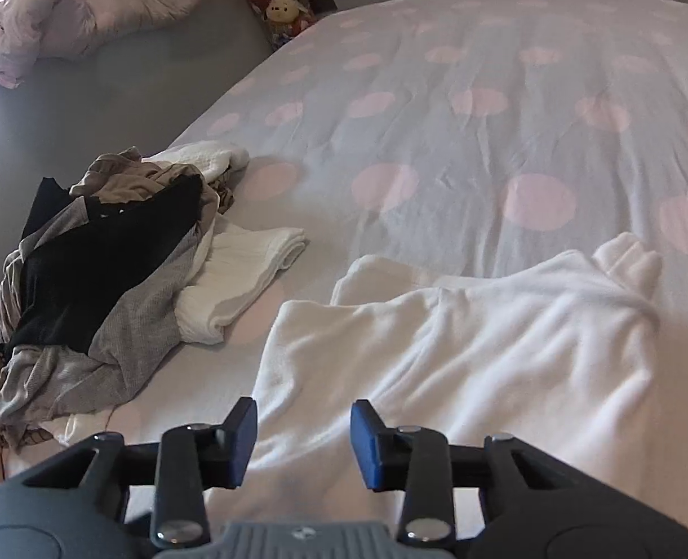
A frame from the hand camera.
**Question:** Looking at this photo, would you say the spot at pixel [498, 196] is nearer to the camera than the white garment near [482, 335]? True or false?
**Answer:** False

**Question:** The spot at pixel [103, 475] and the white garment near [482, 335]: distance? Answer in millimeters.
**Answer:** Estimated: 221 mm.

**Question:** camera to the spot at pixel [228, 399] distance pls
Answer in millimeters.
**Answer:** 301 mm, roughly.

